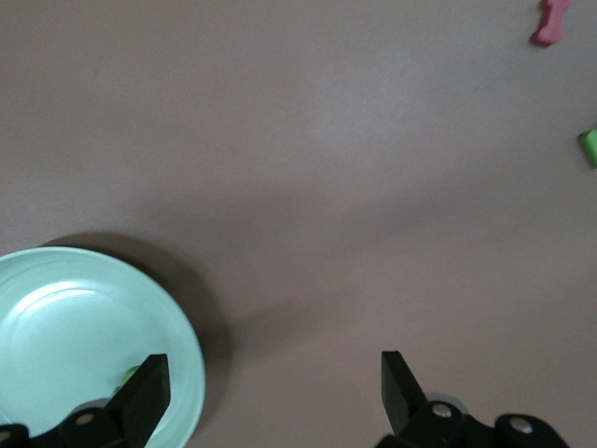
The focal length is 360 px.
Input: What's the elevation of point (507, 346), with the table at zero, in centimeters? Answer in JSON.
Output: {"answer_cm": 0.0}
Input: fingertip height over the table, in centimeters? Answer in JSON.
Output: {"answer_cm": 12.2}
